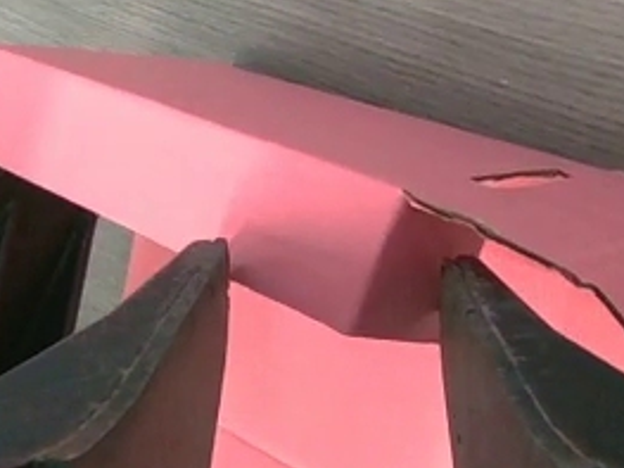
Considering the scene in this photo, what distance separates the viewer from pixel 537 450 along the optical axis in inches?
2.84

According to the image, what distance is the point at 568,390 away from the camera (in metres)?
0.089

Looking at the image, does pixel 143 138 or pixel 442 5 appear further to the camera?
pixel 442 5

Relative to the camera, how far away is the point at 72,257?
0.766ft

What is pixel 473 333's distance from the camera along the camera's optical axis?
4.28 inches

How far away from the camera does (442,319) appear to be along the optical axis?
135 millimetres

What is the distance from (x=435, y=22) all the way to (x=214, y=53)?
8.0cm

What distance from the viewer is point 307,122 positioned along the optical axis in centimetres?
17.5

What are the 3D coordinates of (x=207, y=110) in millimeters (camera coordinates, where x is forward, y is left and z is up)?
(169, 19, 23)

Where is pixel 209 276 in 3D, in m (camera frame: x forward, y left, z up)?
(0.129, 0.014, -0.006)

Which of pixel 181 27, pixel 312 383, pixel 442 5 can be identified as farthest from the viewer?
pixel 181 27

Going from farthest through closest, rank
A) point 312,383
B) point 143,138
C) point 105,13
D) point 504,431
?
point 105,13, point 312,383, point 143,138, point 504,431

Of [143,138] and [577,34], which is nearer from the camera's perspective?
[143,138]

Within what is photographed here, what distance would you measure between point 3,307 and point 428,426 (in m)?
0.105

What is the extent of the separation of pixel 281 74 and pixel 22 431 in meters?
0.193

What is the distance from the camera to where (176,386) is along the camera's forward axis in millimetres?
103

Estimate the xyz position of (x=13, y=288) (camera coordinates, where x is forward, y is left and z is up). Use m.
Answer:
(0.222, 0.070, -0.012)

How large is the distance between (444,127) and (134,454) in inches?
5.89

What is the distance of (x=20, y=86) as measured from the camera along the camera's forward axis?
7.66 inches

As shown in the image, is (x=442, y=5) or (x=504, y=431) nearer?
(x=504, y=431)

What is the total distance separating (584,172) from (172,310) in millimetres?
104

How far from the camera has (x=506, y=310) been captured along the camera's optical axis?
4.46 inches
